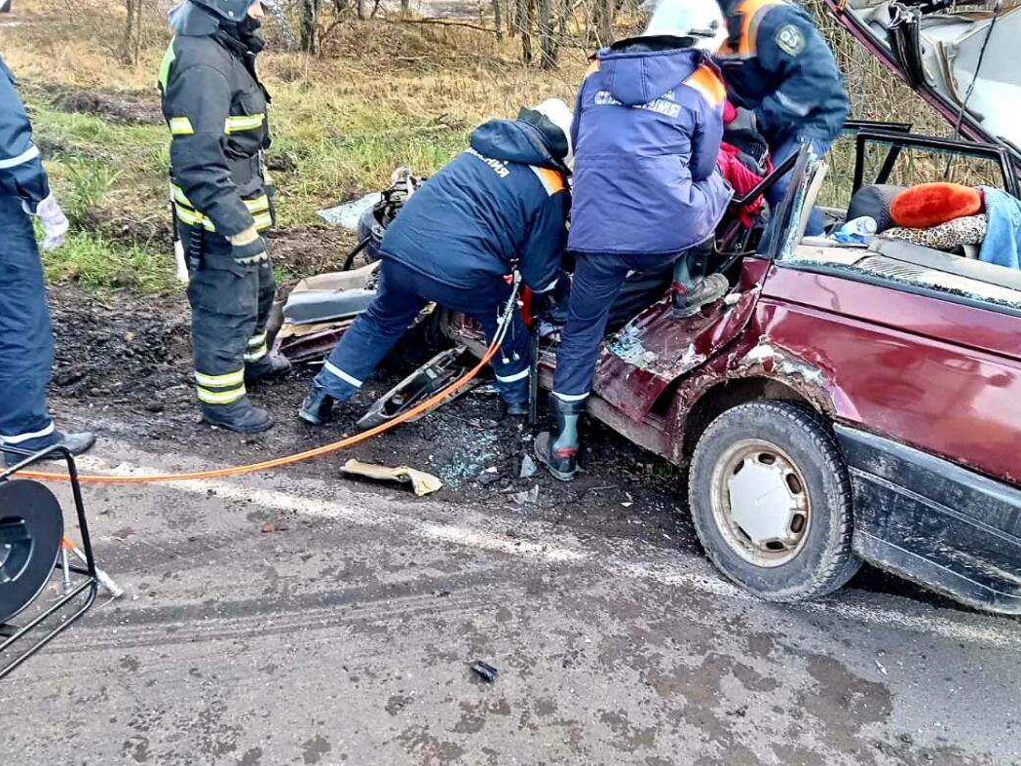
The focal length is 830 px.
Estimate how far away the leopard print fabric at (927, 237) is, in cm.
285.2
